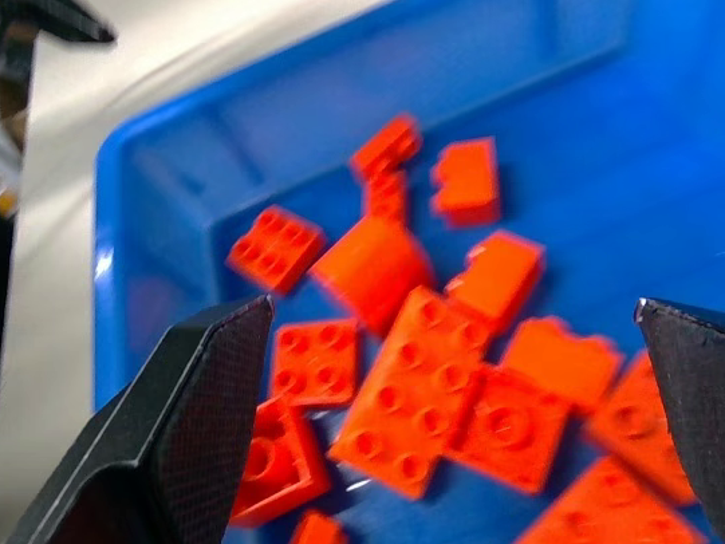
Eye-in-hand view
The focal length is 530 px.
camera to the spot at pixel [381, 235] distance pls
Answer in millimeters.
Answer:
Maybe 190 millimeters.
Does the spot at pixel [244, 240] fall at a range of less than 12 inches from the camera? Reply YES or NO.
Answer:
YES.
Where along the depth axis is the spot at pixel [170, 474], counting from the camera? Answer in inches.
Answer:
2.4 inches from the camera.
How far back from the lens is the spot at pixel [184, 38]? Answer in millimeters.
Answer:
It's roughly 352 millimeters from the lens.
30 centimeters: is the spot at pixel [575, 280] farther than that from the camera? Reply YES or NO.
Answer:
NO.
